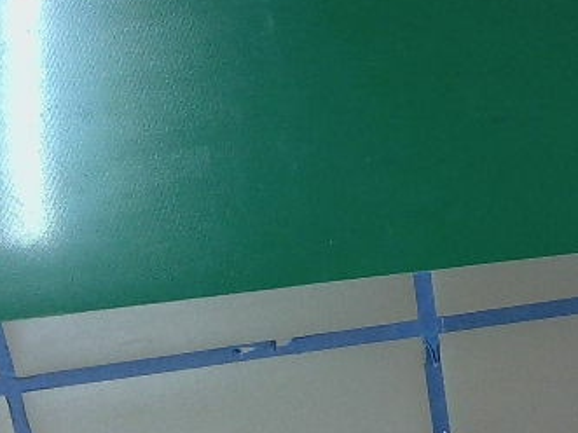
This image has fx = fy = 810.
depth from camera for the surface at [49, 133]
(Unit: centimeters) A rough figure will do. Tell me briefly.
About 38 cm from the camera.
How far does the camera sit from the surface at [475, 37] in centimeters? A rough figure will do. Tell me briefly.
About 34 cm from the camera.
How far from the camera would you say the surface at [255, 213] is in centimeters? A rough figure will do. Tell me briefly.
Around 37 cm.
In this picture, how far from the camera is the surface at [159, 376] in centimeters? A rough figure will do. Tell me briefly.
Maybe 48 cm.
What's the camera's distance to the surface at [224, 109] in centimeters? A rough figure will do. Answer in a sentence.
It's roughly 36 cm from the lens.
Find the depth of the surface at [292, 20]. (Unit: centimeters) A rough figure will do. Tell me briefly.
35 cm, roughly.
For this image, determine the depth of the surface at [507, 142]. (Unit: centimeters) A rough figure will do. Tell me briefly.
35 cm from the camera.
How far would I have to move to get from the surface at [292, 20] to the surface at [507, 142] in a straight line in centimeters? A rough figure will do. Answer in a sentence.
The distance is about 11 cm.
